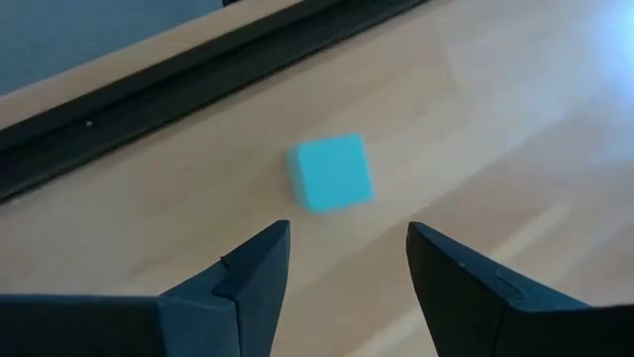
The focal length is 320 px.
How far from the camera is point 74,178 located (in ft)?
0.433

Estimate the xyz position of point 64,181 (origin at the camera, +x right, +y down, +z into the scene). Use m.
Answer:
(-0.106, 0.000, 0.131)

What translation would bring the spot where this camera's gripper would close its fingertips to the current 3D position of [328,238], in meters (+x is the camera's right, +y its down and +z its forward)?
(-0.006, 0.009, 0.055)

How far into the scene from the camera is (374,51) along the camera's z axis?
16.9cm

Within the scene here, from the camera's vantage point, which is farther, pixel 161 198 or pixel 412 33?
pixel 412 33

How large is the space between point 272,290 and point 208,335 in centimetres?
3.5

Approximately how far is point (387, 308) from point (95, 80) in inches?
6.87

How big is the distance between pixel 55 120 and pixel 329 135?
0.370ft

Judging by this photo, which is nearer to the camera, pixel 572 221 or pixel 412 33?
pixel 412 33

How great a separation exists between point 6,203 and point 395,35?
193mm

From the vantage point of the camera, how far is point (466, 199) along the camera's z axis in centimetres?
18.7

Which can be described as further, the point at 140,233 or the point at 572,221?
the point at 572,221

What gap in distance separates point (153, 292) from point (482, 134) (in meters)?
0.194

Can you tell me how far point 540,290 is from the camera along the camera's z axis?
0.062 metres

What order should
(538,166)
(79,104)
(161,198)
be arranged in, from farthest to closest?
1. (538,166)
2. (161,198)
3. (79,104)

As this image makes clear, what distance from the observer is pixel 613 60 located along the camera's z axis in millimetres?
220

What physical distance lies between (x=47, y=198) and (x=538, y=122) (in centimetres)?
26.4

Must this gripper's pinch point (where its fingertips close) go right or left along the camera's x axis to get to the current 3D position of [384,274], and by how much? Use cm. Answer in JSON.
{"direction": "right", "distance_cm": 2.5}

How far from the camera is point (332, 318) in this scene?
0.166 meters

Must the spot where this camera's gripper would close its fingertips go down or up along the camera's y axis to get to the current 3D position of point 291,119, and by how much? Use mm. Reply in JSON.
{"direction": "up", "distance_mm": 50}

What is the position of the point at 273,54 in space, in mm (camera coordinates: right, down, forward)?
(-21, -58, 143)

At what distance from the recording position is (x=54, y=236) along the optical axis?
5.15 inches

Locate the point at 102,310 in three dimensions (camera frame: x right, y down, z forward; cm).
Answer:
(-2.4, 1.4, 3.5)

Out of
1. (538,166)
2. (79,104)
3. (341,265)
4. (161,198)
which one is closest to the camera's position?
(79,104)

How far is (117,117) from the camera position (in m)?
0.126

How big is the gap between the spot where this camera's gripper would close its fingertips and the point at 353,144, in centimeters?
4.5

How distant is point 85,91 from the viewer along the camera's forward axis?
125mm
